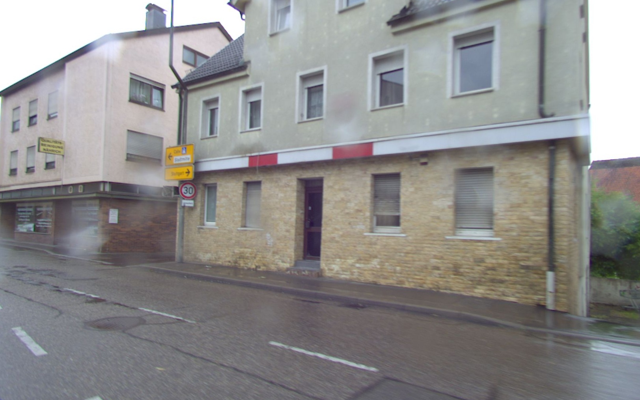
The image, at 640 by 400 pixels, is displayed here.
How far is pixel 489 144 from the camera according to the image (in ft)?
27.1

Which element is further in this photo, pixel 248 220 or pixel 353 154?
pixel 248 220

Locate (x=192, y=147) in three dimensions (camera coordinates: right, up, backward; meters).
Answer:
(-4.34, 1.74, -13.23)

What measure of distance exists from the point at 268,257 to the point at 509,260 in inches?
256

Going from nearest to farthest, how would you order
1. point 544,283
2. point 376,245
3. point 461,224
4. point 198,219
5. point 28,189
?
point 544,283 → point 461,224 → point 376,245 → point 198,219 → point 28,189

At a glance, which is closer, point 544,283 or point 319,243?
point 544,283

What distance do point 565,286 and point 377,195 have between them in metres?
4.39

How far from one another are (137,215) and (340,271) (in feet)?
41.6

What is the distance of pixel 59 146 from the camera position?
19.4 meters

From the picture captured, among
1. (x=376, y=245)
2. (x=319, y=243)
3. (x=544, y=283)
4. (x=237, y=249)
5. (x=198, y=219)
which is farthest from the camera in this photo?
(x=198, y=219)

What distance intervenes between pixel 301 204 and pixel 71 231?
569 inches

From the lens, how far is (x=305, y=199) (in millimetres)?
11736

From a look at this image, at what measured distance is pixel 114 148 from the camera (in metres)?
17.7

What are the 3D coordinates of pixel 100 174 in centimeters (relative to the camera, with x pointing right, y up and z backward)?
(-990, 112, -1734)

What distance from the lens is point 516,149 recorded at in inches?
324

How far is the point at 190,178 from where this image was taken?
13238 millimetres

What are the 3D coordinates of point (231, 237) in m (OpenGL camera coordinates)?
(-2.92, -1.18, -12.78)

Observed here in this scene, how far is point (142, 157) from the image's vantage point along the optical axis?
19.0m

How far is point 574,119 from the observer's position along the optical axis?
24.4 feet

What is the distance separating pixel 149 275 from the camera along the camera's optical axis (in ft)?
37.3

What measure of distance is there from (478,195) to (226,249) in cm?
791

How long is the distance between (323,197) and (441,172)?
137 inches

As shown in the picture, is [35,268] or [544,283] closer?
[544,283]
